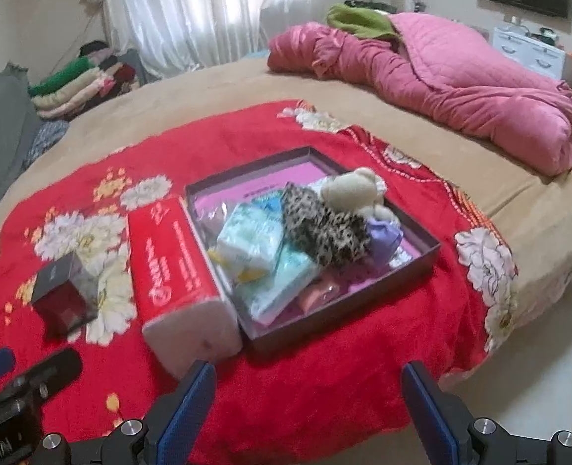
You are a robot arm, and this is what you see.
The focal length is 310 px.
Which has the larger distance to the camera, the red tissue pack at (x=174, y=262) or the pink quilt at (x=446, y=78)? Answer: pink quilt
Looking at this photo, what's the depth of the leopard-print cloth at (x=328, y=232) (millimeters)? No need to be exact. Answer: 284
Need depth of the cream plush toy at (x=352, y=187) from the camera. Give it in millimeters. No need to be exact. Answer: 308
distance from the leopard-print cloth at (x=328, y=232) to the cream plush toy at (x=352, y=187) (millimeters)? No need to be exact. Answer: 60
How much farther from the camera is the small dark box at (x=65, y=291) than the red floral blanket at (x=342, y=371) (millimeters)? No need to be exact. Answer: 50
